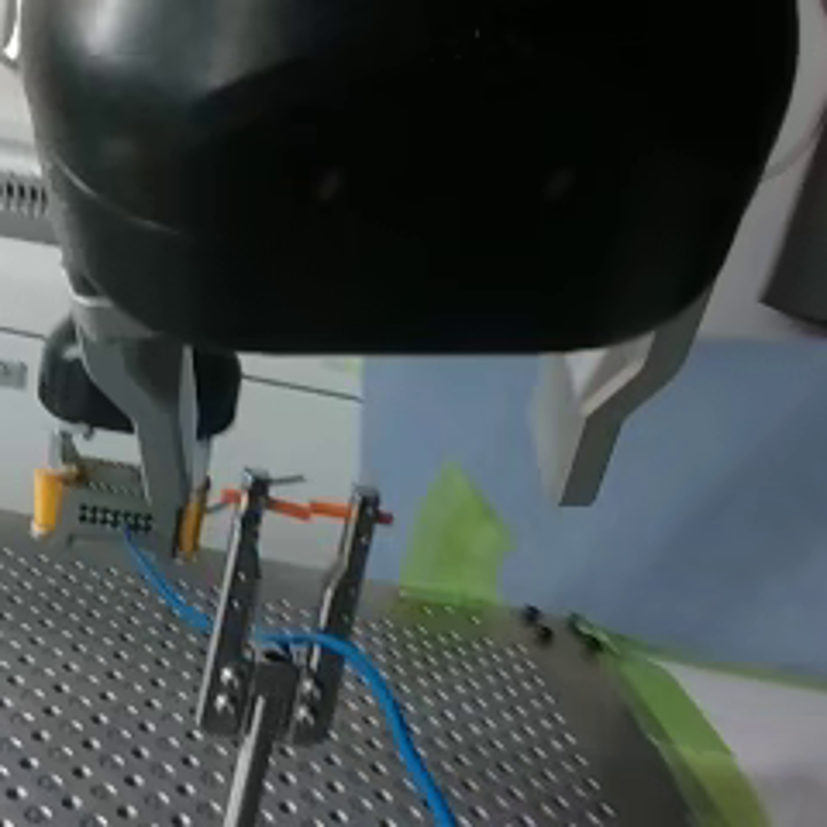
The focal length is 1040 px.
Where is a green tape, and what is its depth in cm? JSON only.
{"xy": [460, 542], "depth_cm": 68.3}
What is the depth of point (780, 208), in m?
1.23
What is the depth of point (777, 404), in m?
1.01
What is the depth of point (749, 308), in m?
1.27
